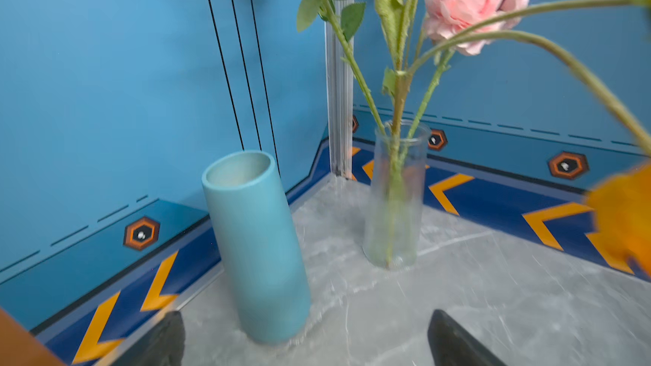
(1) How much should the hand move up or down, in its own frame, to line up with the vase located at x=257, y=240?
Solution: down by 6.9cm
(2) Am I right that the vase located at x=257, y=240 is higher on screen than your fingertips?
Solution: yes
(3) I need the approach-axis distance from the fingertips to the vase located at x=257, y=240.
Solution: 13.2cm
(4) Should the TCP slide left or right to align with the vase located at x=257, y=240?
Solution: left
